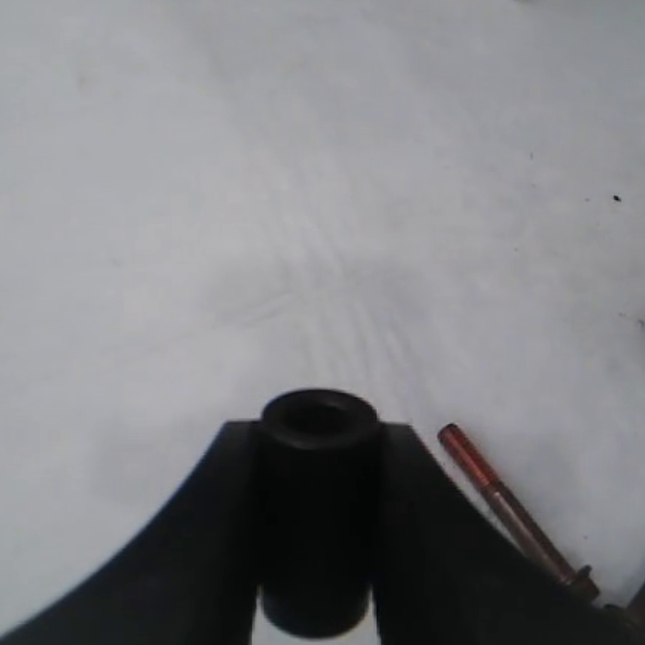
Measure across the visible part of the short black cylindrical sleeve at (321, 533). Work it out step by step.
True span ≈ 3.8 cm
Edge pixels: (321, 389), (321, 638)
Span in the image = 638 − 389 = 249 px
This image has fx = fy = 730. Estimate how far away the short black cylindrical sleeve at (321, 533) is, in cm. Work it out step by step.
Distance = focal length × true span ÷ span in the image = 730 × 3.8 ÷ 249 = 11.1 cm
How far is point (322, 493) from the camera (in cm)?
10.3
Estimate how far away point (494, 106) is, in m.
0.360
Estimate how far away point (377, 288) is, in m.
0.314
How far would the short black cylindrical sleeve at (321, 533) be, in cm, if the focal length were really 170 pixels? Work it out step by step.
Distance = focal length × true span ÷ span in the image = 170 × 3.8 ÷ 249 = 2.6 cm
